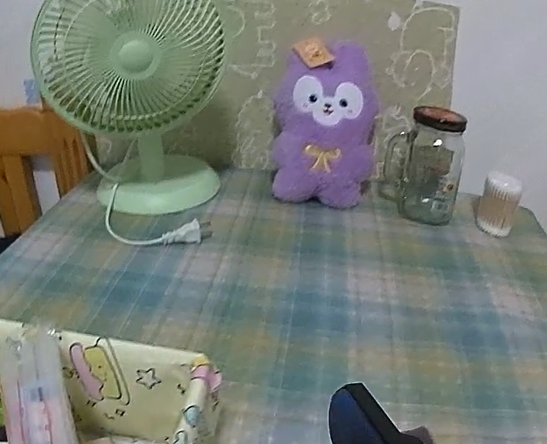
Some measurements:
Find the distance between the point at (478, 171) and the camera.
656 mm
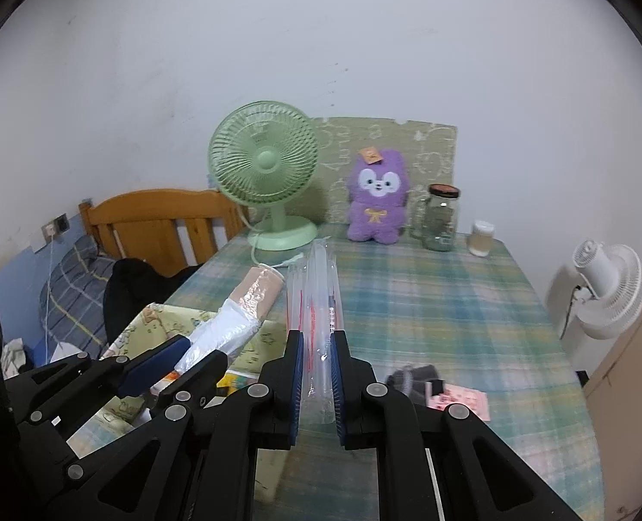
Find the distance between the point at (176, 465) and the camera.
44 mm
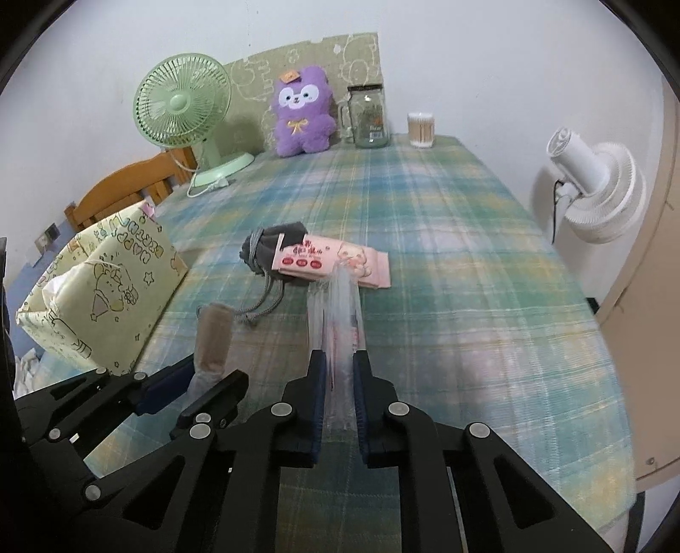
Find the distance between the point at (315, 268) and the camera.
192 mm
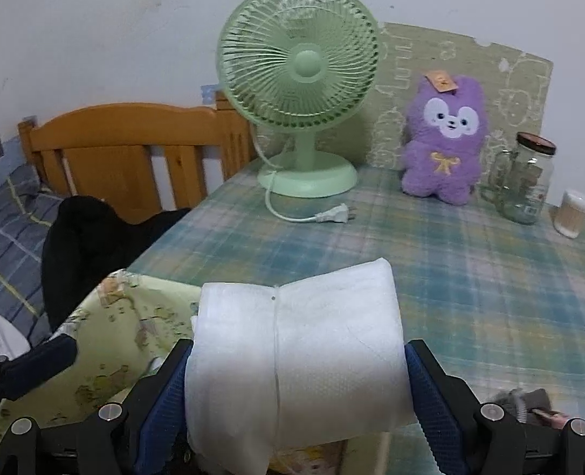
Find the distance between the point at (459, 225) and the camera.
442 mm
